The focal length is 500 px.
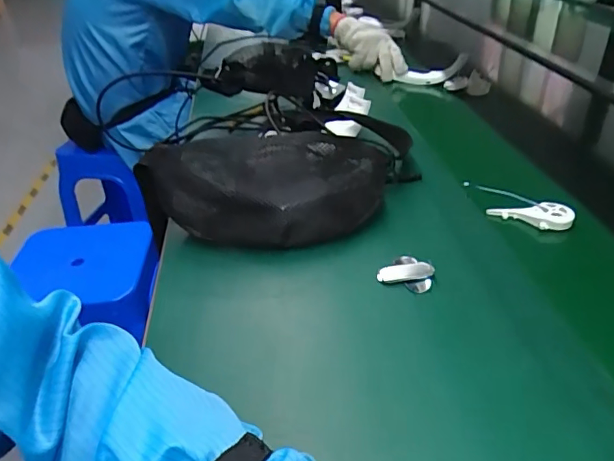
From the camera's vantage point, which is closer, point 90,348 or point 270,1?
point 90,348

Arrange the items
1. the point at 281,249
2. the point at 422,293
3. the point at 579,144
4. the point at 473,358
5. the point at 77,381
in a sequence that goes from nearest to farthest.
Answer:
1. the point at 77,381
2. the point at 473,358
3. the point at 422,293
4. the point at 281,249
5. the point at 579,144

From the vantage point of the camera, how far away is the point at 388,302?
51.0 cm

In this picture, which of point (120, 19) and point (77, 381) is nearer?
point (77, 381)

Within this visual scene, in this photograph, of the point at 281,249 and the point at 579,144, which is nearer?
the point at 281,249

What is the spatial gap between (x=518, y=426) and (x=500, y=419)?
1.4 cm

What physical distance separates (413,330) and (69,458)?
0.306m

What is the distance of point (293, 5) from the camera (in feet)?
3.423

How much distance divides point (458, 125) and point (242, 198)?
59.6 cm

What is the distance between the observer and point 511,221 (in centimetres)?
62.7

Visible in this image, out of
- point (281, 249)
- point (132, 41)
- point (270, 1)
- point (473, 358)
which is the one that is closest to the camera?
point (473, 358)

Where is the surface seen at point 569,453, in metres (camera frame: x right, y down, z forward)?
(0.198, 0.168, 0.378)

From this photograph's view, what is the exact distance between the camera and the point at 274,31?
115.2 centimetres

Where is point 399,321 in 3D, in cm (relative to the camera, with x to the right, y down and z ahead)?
(9.1, 8.9, 49.1)

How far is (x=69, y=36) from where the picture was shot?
52.15 inches

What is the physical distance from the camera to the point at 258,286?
1.758 feet

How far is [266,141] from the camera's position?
2.013 ft

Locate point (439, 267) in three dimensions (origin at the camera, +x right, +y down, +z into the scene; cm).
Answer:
(14.0, 3.9, 52.8)

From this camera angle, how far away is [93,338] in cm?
33.7

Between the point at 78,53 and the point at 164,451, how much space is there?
1328 mm

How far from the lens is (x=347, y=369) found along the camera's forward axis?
462 millimetres

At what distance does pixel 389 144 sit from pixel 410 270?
12.07 inches

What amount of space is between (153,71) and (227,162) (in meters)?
0.922
